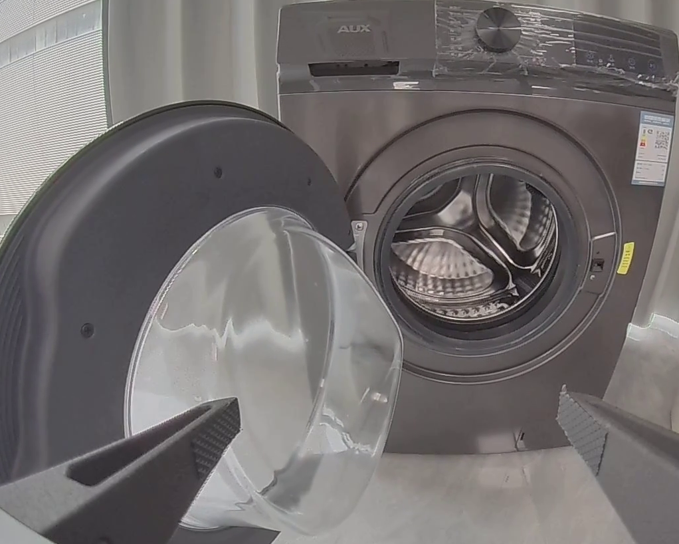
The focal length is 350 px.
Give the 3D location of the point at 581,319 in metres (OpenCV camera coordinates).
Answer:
(0.403, 0.092, 0.498)

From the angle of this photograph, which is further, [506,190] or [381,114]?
[506,190]

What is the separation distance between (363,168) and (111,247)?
358mm

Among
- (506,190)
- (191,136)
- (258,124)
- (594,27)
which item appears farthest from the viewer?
(506,190)

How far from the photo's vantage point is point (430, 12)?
0.35m

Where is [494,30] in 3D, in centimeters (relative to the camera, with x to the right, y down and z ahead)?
(18.5, -29.6, 33.3)

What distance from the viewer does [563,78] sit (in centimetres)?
34.4

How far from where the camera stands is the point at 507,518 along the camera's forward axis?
21.37 inches

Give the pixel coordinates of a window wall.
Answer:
(6, 50)

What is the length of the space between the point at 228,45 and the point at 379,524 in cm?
114.2

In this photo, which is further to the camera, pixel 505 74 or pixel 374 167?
pixel 374 167

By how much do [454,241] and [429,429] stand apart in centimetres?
42.4

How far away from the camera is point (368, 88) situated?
1.348 ft

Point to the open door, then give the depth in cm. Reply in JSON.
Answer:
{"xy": [151, 314], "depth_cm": 20.0}

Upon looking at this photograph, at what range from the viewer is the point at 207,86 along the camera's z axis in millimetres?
820

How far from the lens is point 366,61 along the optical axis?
1.284ft

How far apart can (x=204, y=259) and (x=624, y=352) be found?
1214 mm

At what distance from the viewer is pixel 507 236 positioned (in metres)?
0.75

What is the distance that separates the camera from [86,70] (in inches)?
39.99
